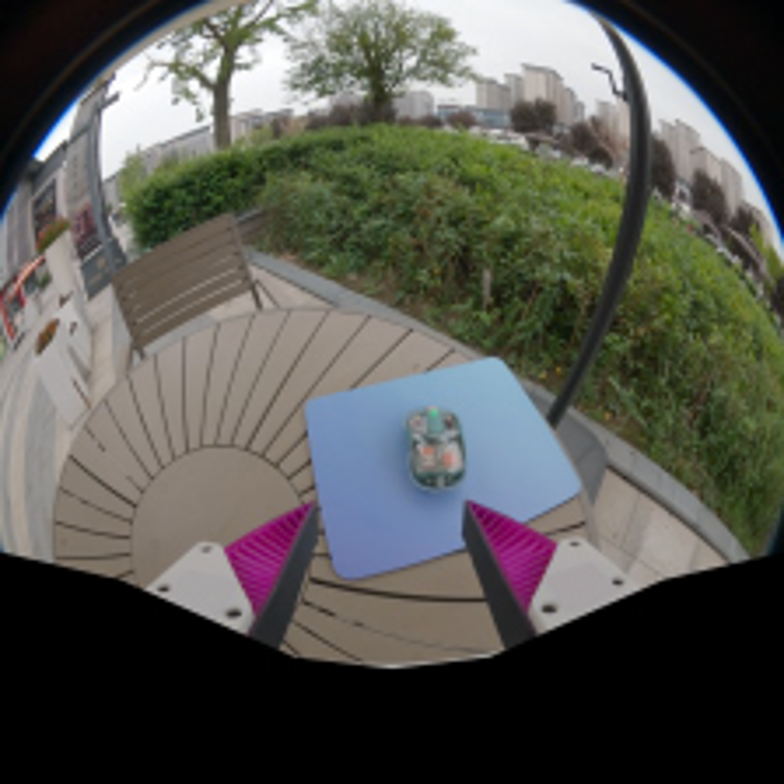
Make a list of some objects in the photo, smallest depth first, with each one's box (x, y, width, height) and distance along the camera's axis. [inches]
- blue mouse pad: [304, 357, 277, 221]; 10.5 in
- brown slatted chair: [112, 214, 150, 143]; 31.0 in

